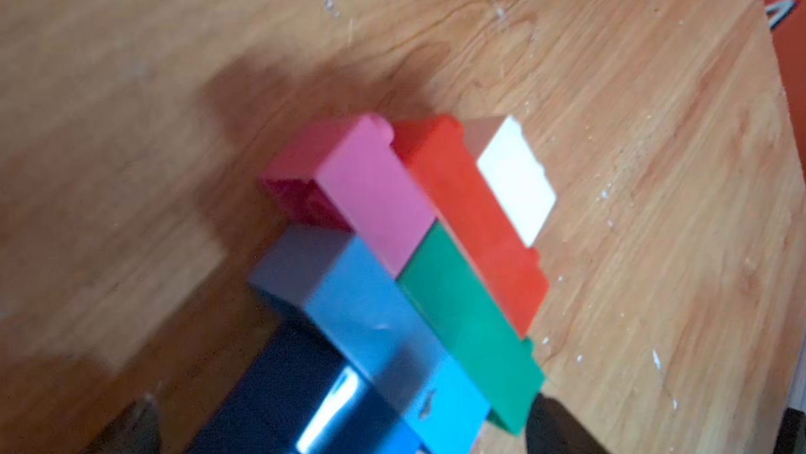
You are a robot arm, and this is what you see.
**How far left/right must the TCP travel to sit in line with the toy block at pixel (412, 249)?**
It comes to 1.8 cm right.

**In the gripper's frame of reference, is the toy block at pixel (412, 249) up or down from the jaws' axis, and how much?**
It's 2.2 cm up.

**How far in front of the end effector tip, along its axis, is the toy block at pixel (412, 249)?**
2.5 cm along the approach axis.

